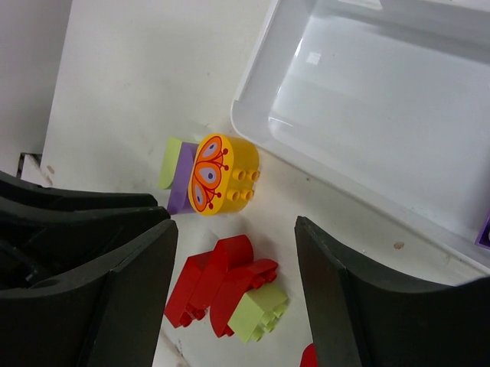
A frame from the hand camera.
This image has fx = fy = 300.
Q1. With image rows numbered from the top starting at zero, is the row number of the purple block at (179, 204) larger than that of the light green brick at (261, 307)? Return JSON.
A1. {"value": "no"}

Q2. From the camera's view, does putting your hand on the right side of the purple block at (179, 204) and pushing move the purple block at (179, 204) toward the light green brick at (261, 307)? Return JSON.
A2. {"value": "no"}

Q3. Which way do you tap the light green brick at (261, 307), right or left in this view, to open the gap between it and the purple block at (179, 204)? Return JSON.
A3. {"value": "right"}

